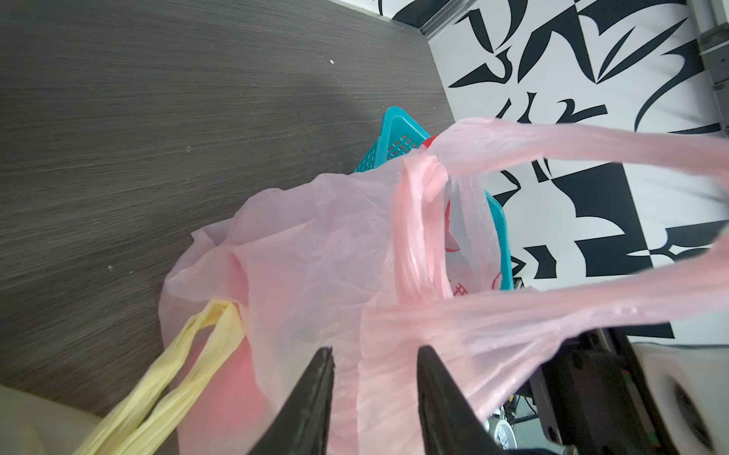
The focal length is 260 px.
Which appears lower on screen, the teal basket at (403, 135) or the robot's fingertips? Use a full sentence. The robot's fingertips are lower in the image.
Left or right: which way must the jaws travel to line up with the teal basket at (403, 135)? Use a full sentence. Relative to the gripper, the teal basket at (403, 135) is on the right.
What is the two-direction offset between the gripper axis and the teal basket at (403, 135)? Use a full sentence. To line the gripper up with the teal basket at (403, 135) in its own frame, it should move 0.048 m to the right and 0.030 m up.
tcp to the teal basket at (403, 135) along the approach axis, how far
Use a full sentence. Along the tool axis, the teal basket at (403, 135) sits beyond the tool tip by 0.293 m.
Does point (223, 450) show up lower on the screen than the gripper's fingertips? Yes.
